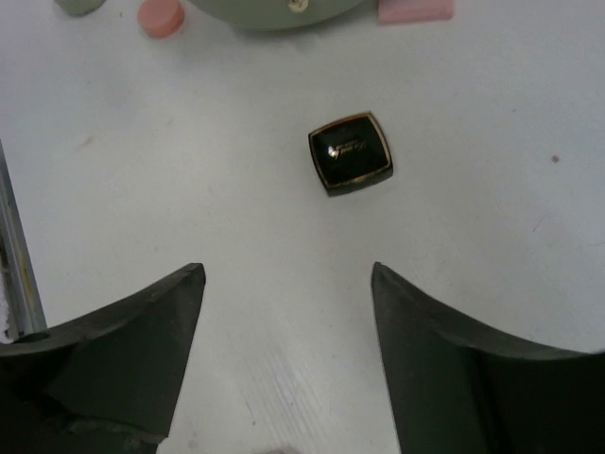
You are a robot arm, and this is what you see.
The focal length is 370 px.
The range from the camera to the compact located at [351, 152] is thirty-three centimetres.
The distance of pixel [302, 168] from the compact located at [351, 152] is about five centimetres.
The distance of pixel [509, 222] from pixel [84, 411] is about thirty-one centimetres.
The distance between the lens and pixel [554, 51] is thirty-three centimetres.
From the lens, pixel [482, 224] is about thirty centimetres away.
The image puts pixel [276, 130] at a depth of thirty-seven centimetres.
